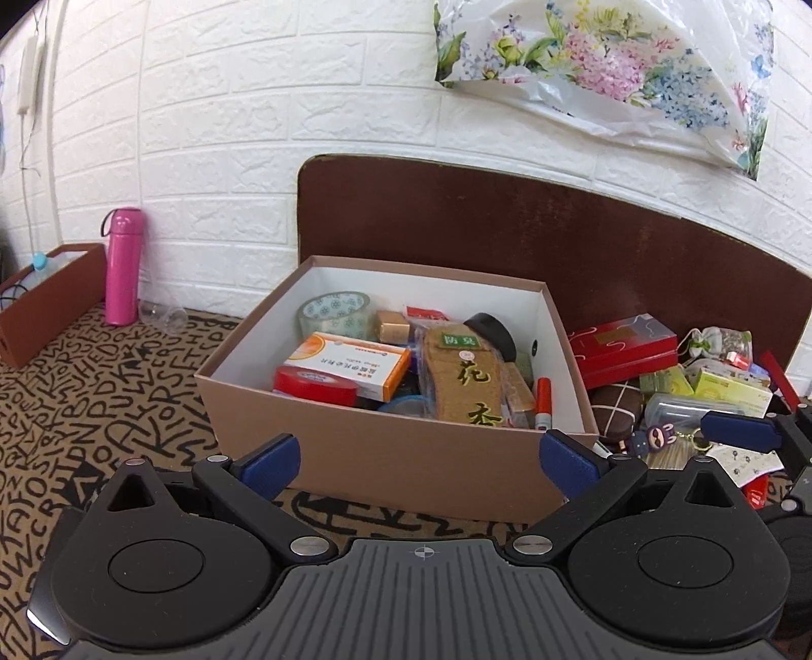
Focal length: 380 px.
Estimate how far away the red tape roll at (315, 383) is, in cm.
31.8
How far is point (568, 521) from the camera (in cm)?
6.7
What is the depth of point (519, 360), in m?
0.474
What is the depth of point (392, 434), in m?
0.250
